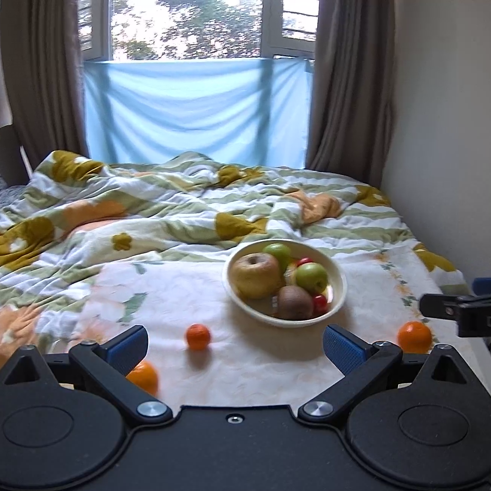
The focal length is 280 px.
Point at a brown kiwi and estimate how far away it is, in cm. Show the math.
Position in the image: (294, 302)
Edges: (277, 302), (313, 302)
Apparent size = 313 - 277 = 36 px
True size: about 5.1 cm
Distance from the camera = focal length * true size / apparent size = 280 * 5.1 / 36 = 39.7 cm
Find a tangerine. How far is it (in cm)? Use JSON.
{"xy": [414, 338], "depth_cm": 33.3}
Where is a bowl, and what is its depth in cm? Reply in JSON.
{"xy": [301, 249], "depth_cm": 50.1}
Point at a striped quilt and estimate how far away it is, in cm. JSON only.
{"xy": [13, 282], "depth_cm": 67.7}
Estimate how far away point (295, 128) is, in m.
1.492
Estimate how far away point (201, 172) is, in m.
1.203
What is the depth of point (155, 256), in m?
0.805
